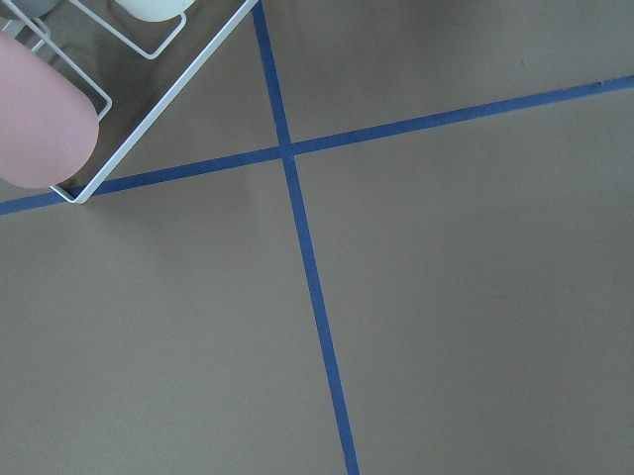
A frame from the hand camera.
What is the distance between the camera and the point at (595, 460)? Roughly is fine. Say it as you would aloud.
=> Fifteen inches.
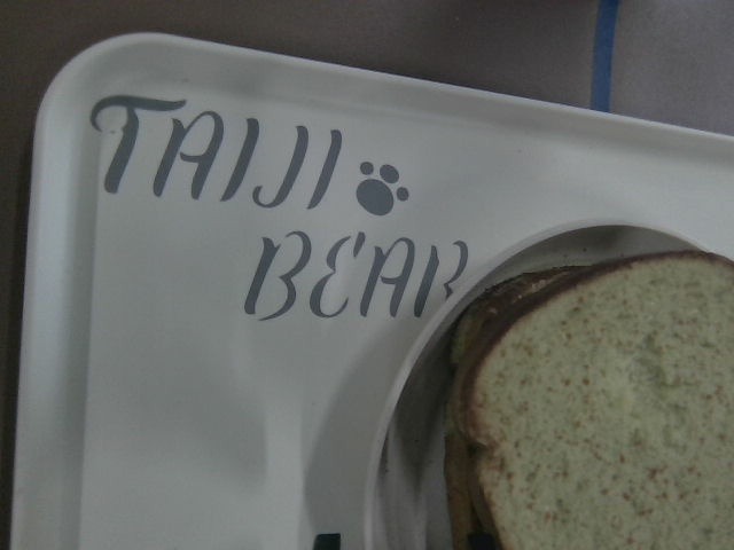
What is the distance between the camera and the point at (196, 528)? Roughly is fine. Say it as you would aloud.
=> Seven inches.
